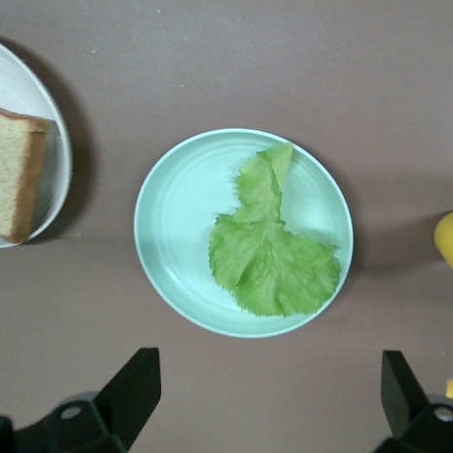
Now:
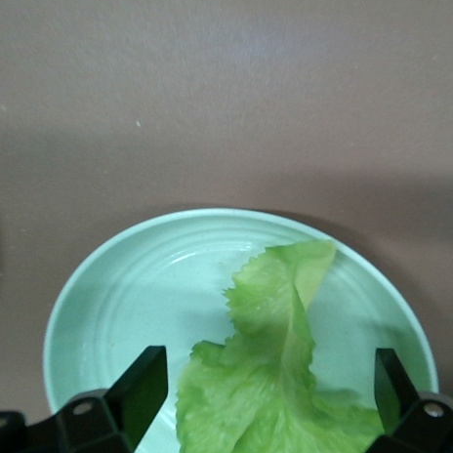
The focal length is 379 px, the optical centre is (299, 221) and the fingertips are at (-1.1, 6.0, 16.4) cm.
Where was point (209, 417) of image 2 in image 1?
[228, 252]
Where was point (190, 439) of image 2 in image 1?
[218, 265]
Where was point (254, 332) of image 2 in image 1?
[251, 203]
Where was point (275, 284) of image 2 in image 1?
[262, 174]
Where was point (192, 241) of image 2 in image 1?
[214, 151]
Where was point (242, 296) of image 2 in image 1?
[244, 181]
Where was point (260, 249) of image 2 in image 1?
[253, 153]
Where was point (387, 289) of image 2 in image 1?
[324, 174]
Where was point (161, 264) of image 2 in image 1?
[197, 167]
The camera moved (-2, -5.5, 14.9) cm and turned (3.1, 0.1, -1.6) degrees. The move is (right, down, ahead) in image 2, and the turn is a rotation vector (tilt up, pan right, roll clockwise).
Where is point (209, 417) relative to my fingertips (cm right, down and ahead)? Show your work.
Same point in image 1: (228, 252)
Lens distortion: small
With the camera's turn undone = (228, 252) rotated by (-3.1, -0.1, 1.6) degrees = (226, 271)
Shift in y = 271 - 417 = -146 px
Pixels from centre = 271 - 221 = 50 px
Depth = (focal length · move down - pixels from centre · move ahead) / shift = (379 · (-5.5) - 50 · 14.9) / (-146) = (-2084.5 - 745) / (-146) = -2829.5 / (-146) = 19.4 cm
Right of the camera = (x - centre x) · depth / focal length = (209 - 299) · 19.4 / 379 = -4.6 cm
Down from the camera = (y - centre y) · depth / focal length = (417 - 221) · 19.4 / 379 = 10.0 cm
From the fingertips = (right, down, depth) - fingertips = (-4.6, 10.0, 19.4) - (-1.1, 6.0, 16.4) = (-3.5, 4.0, 3.0) cm
Is that point where the fingertips would close? no
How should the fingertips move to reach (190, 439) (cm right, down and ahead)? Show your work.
Same point in image 1: (218, 265)
Lens distortion: small
With the camera's turn undone = (218, 265) rotated by (-3.1, -0.1, 1.6) degrees = (215, 284)
Shift in y = 284 - 439 = -155 px
Pixels from centre = 284 - 221 = 63 px
Depth = (focal length · move down - pixels from centre · move ahead) / shift = (379 · (-5.5) - 63 · 14.9) / (-155) = (-2084.5 - 938.7) / (-155) = -3023.2 / (-155) = 19.5 cm
Right of the camera ≈ -5.6 cm
Down from the camera ≈ 11.4 cm
From the fingertips = (right, down, depth) - fingertips = (-5.6, 11.4, 19.5) - (-1.1, 6.0, 16.4) = (-4.5, 5.4, 3.1) cm
Is that point where the fingertips would close? no
